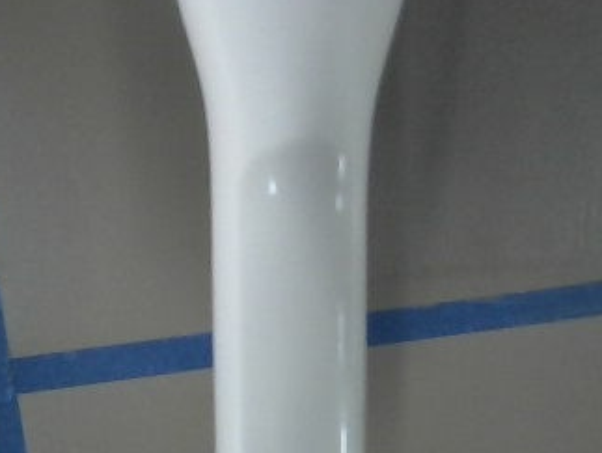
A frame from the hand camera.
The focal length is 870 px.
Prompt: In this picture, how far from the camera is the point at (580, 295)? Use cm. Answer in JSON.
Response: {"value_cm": 23.6}

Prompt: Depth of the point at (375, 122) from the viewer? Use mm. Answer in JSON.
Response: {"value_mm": 205}

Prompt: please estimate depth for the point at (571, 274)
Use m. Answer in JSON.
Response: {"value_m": 0.233}

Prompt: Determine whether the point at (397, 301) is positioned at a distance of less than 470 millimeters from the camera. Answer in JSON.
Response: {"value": true}

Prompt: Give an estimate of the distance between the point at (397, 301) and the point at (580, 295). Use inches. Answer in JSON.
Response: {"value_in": 2.0}

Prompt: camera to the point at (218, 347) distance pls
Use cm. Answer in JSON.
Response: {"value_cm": 12.9}

